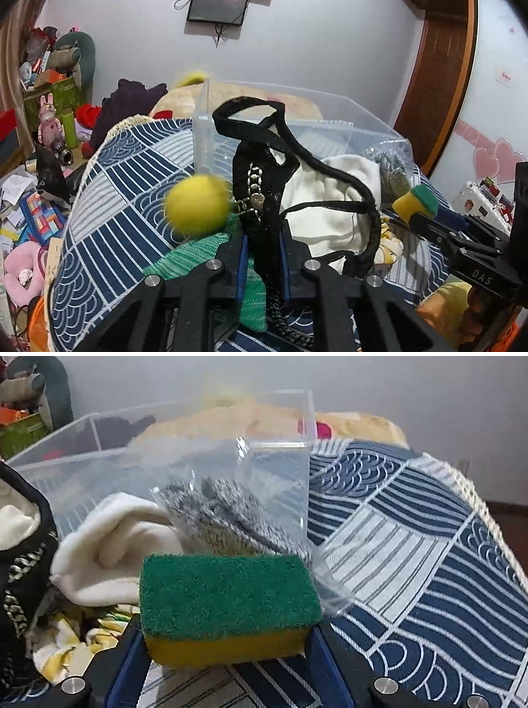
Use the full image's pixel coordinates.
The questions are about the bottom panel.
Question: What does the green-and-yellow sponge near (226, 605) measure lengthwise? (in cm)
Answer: 5.9

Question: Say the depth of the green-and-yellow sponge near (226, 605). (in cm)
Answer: 10.5

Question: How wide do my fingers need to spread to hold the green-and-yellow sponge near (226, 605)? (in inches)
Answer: 1.5

